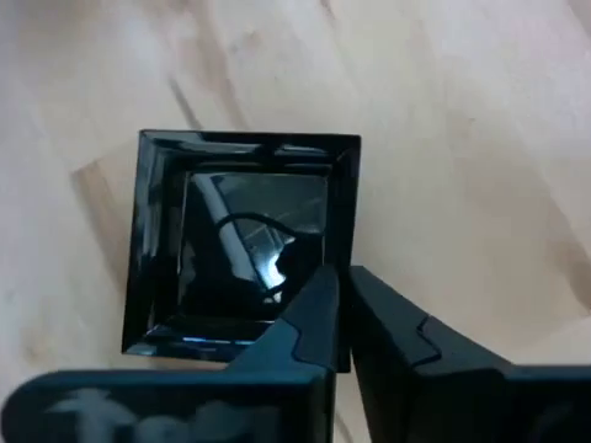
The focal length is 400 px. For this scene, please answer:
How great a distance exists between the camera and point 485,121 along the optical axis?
117 mm

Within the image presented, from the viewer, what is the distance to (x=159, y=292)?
121 millimetres

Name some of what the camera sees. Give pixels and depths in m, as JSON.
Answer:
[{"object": "square plate", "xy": [233, 240], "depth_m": 0.122}]

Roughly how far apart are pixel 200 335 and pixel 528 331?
0.308 feet

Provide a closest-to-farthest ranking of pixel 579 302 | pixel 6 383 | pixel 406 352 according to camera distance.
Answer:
pixel 406 352
pixel 579 302
pixel 6 383

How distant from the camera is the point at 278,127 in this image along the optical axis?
0.411ft

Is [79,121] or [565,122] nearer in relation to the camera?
[565,122]

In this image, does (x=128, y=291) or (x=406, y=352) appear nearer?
(x=406, y=352)

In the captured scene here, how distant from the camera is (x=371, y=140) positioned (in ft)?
0.397

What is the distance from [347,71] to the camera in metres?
0.124

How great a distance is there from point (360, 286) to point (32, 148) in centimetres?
11.8

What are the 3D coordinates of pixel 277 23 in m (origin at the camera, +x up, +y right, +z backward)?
(0.063, -0.006, -0.128)

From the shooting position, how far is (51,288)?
0.431 ft

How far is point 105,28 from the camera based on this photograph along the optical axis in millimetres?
136

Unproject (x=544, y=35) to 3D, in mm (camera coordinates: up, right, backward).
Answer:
(56, 75, -116)

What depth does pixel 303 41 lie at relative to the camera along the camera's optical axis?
0.126 metres

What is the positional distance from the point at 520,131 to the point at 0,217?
0.548 feet

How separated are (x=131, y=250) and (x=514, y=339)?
0.112m
